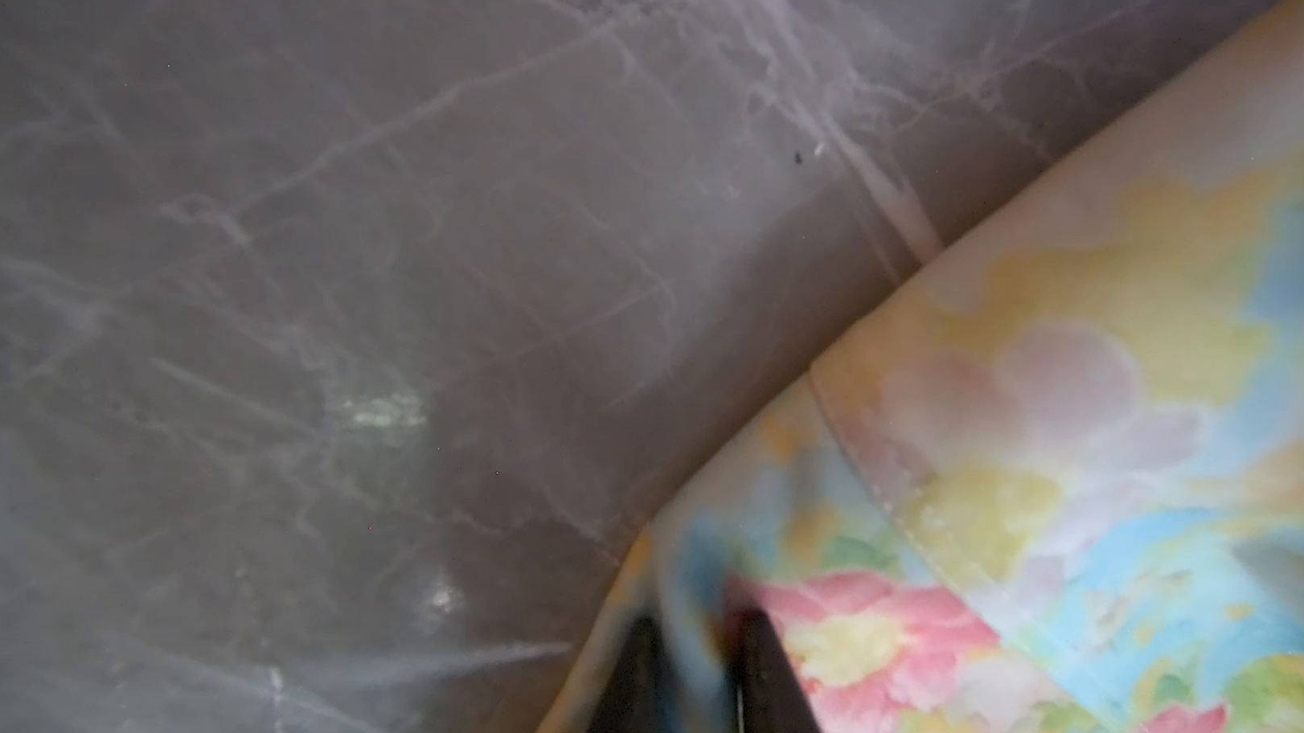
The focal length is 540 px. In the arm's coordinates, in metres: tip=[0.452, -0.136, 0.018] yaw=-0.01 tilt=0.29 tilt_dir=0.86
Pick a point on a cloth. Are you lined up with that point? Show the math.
Cloth: at (1099, 524)
Spot straight below the gripper: (697, 651)
Gap right in the image ≈ 0.057 m
Gap up in the image ≈ 0.028 m
Image right, in the arm's axes = (cos(yaw), sin(yaw)) = (cos(-0.01), sin(-0.01)) = (1.000, -0.010)
Image up, in the arm's axes = (-sin(yaw), cos(yaw)) = (0.010, 1.000)
Move = gap right * image right + gap up * image up = 0.057 * (1.000, -0.010) + 0.028 * (0.010, 1.000) = (0.057, 0.027) m
Target = tip + move = (0.452, -0.136) + (0.057, 0.027) = (0.509, -0.109) m
Length of the move = sqrt(0.057^2 + 0.027^2) = 0.063 m
Lined up (within 0.02 m)? 0.063 >= 0.02, so no
